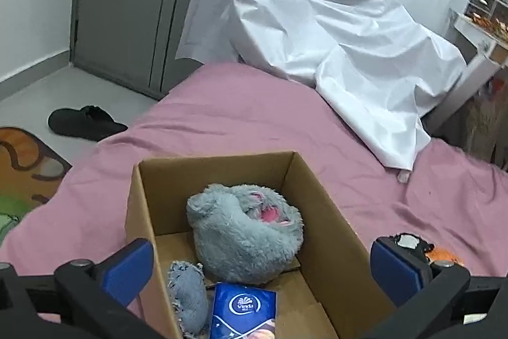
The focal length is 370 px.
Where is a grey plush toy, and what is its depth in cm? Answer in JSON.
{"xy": [246, 229], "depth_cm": 28.8}
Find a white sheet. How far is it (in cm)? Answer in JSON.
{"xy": [276, 1], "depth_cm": 71.0}
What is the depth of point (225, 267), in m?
0.292
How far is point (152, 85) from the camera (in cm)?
139.1
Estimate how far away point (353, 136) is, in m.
0.585
